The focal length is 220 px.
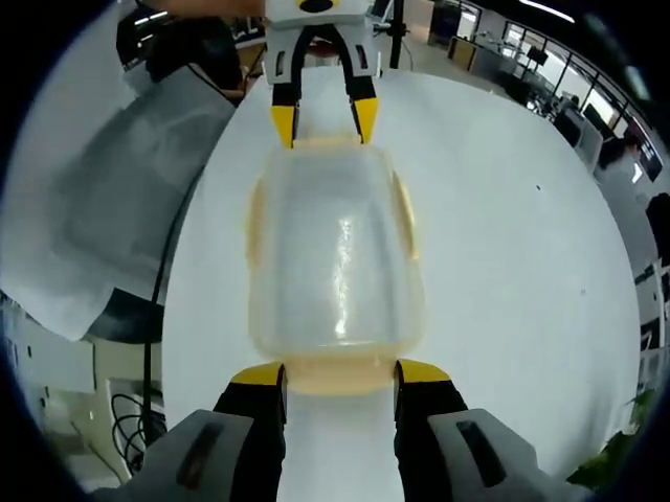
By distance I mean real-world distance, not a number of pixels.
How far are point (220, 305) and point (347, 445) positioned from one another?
0.185 meters

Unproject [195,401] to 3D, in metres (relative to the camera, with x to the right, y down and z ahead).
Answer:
(-0.150, 0.151, 0.160)

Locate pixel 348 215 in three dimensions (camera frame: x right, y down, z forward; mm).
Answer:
(9, -39, 206)

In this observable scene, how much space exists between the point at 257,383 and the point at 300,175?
0.207 meters

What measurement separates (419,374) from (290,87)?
229 mm

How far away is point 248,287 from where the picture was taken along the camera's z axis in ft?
0.690

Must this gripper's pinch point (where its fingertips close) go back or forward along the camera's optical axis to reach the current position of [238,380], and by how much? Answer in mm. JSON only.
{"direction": "back", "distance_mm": 46}

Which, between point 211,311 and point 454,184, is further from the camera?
point 454,184

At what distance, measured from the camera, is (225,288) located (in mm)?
210

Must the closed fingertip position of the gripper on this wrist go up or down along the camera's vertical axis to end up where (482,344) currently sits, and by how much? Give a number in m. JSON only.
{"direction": "down", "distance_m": 0.034}

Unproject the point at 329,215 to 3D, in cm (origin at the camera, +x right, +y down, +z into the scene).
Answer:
(-0.9, -4.0, 20.8)

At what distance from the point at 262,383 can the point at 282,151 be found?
0.990ft

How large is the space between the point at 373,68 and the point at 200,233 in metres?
0.263

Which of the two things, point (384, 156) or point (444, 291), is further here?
point (384, 156)

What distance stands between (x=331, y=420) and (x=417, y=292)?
0.146 m

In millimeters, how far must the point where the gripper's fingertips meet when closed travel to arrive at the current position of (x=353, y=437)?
109

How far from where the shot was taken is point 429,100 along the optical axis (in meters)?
0.379

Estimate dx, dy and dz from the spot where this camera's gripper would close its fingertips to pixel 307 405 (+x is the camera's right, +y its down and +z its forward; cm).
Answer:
(-3.9, 7.7, 3.7)

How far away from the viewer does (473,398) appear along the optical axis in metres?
0.157

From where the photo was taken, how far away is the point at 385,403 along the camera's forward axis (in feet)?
0.538

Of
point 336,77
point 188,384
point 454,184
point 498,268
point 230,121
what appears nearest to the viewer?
point 188,384

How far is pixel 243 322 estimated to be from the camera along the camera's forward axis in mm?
196

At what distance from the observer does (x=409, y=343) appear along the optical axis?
0.181 metres

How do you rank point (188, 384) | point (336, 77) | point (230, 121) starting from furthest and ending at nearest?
1. point (336, 77)
2. point (230, 121)
3. point (188, 384)

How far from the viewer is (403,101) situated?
365mm

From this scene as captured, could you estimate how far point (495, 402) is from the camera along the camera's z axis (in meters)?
0.151

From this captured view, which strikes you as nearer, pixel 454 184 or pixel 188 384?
pixel 188 384
